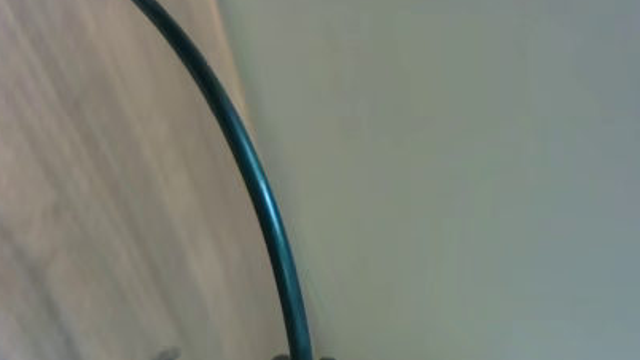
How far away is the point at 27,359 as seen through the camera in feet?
1.228

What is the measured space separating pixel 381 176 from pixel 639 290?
311mm

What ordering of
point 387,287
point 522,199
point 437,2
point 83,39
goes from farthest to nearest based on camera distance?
point 387,287 → point 522,199 → point 437,2 → point 83,39

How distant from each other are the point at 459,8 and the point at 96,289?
41.6 centimetres

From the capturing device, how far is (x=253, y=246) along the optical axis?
2.133 feet

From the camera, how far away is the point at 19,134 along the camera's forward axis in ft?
1.220

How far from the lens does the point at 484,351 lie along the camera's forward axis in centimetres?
69.4

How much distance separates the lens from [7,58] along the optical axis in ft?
1.195

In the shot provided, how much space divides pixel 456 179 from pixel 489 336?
24.1 centimetres

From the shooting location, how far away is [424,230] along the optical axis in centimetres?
63.6

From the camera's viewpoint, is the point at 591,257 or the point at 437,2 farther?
the point at 591,257

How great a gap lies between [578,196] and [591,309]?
156 mm

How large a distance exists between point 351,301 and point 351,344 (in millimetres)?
92

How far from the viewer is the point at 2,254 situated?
358 millimetres

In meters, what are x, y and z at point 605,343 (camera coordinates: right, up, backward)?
(0.344, -0.197, -0.617)

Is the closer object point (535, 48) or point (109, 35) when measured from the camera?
point (109, 35)

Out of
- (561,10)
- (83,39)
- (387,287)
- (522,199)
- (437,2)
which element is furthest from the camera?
(387,287)

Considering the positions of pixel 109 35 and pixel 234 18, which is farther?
pixel 234 18

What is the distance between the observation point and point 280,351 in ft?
2.341

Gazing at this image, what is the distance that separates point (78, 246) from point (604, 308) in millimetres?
564

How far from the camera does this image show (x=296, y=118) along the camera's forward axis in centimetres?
62.8

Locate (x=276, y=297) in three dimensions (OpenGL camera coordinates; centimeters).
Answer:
(-6.0, -16.0, -69.9)

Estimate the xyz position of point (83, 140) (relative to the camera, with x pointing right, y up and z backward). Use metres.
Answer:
(-0.195, 0.032, -0.421)
